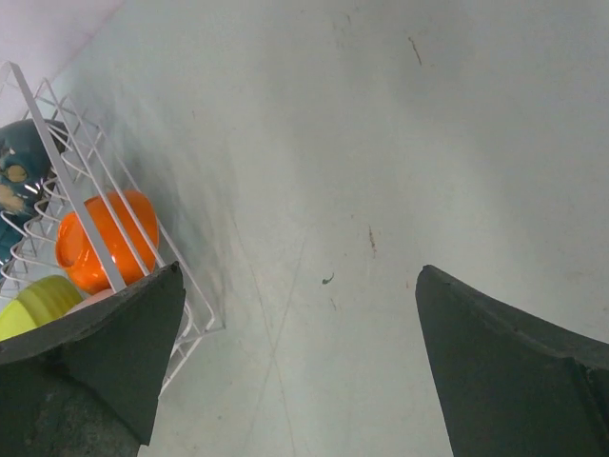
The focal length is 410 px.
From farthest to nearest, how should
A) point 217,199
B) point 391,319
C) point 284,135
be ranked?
point 217,199 > point 284,135 > point 391,319

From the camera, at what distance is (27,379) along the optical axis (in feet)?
0.209

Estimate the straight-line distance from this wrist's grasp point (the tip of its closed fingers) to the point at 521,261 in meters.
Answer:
0.157

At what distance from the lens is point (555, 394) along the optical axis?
6.9 cm

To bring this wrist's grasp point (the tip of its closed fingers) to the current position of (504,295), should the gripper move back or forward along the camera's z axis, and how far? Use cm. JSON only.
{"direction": "forward", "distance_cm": 9.3}

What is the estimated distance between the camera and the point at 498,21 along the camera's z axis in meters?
0.265

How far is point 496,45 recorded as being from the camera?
0.264m

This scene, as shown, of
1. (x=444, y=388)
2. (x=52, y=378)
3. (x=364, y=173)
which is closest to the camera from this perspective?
(x=52, y=378)

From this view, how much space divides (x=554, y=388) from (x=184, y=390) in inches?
14.84

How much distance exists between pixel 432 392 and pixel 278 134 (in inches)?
9.32

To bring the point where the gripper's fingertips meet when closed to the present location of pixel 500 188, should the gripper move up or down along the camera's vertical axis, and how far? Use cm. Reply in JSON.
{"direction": "up", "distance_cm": 4.1}

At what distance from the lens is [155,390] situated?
0.394 feet

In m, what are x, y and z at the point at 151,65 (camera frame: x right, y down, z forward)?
(-0.185, -0.197, 0.492)

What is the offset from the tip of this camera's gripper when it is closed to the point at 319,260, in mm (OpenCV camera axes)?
(13, 8, 171)

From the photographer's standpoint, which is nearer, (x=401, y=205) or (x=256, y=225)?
(x=401, y=205)

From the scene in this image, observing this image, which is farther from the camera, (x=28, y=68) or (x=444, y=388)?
(x=28, y=68)

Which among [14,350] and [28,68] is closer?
[14,350]

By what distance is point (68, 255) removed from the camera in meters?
0.392

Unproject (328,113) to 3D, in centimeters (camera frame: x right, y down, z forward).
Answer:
(2.0, -9.3, 33.3)

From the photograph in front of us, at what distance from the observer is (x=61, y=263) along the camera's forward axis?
0.398 metres

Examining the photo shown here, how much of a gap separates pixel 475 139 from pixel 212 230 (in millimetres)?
244

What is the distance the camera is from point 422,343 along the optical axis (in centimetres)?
26.6

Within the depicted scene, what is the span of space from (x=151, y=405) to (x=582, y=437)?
10.5 cm

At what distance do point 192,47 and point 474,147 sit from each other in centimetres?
33.3

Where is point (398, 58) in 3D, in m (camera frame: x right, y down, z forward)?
(0.069, -0.126, 0.303)

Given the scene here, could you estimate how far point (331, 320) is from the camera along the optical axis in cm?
30.7

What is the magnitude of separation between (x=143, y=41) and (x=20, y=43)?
21.0 cm
